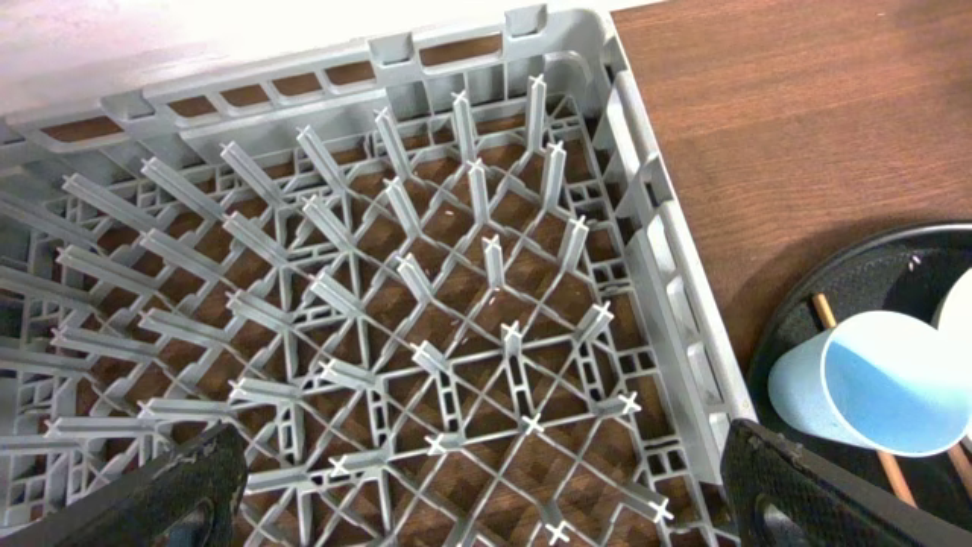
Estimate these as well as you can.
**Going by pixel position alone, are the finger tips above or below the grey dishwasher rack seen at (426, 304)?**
Below

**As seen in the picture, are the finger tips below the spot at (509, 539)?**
No

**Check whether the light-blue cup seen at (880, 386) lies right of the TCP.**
Yes

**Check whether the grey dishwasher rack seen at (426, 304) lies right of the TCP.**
No

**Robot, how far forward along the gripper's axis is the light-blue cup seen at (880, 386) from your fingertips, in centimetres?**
17.2cm

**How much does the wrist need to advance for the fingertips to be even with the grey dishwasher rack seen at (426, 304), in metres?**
0.251m

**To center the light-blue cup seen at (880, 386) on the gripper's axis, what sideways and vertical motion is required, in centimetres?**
24.5cm to the right, 12.4cm down

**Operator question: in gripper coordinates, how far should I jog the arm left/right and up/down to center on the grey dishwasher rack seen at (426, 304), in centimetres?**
4.5cm to the left, 11.0cm down

